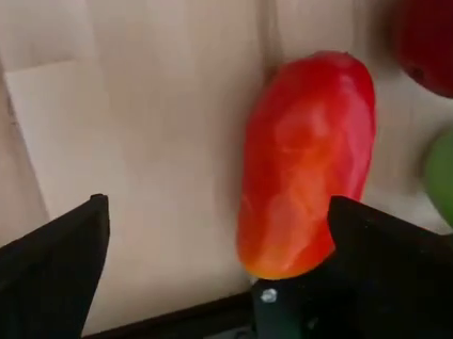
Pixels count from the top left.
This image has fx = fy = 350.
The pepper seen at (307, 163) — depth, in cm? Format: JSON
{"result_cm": 15.1}
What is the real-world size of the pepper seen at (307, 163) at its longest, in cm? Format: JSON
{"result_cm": 10.5}
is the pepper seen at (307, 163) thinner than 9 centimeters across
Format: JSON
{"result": true}
